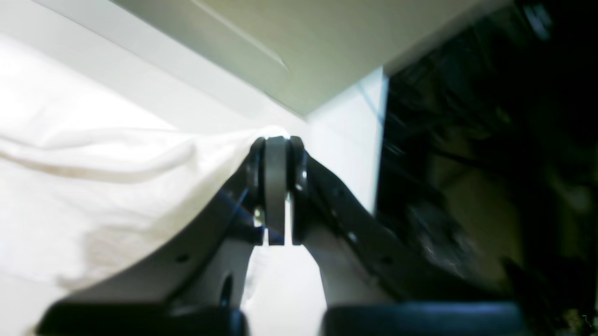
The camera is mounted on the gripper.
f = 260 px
[request] Camera distance of pixel (66, 190) (centimeters)?
[reply] 32.3
[request] depth from camera for pixel (377, 262)
(in centimeters)
[reply] 5.7
[request] For this image, determine the depth of pixel (277, 169). (in centimeters)
[reply] 9.5
